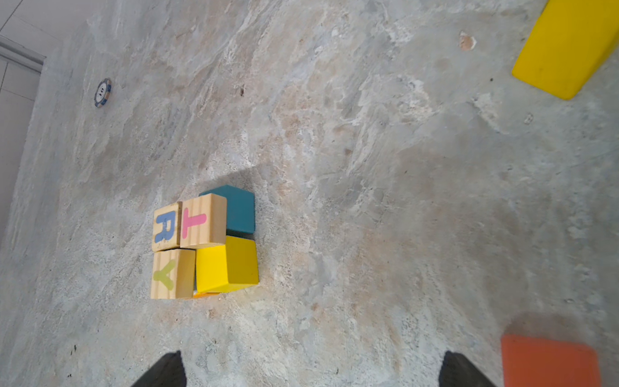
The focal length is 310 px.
farther from lens, the surface at (354, 226) or the surface at (32, 386)	the surface at (32, 386)
Euclidean the surface at (317, 185)–the surface at (274, 343)	10.1 centimeters
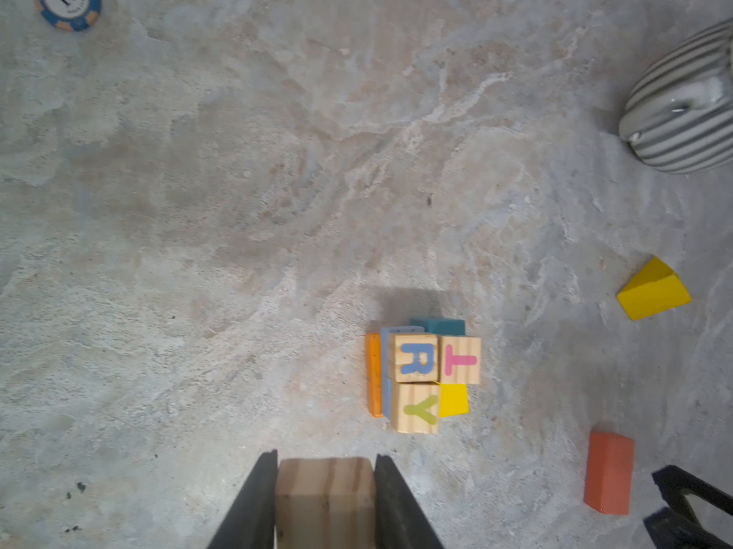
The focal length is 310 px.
farther from lens, the surface at (385, 166) or the plain wood cube at (326, 494)	the surface at (385, 166)
Euclidean the plain wood cube at (326, 494)–the surface at (385, 166)	22.9 centimeters
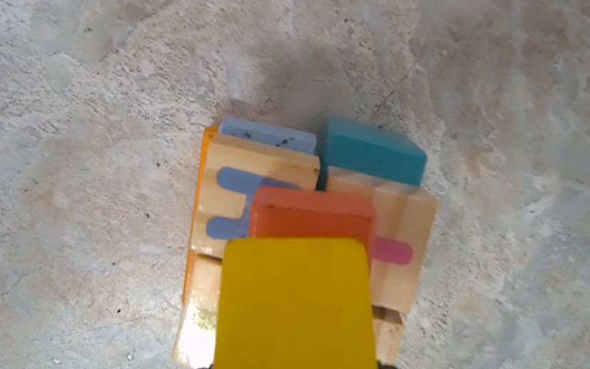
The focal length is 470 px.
farther from lens, the yellow block at (296, 312) or the surface at (585, 326)	the surface at (585, 326)
Euclidean the surface at (1, 196)–the yellow block at (296, 312)	13.6 centimeters
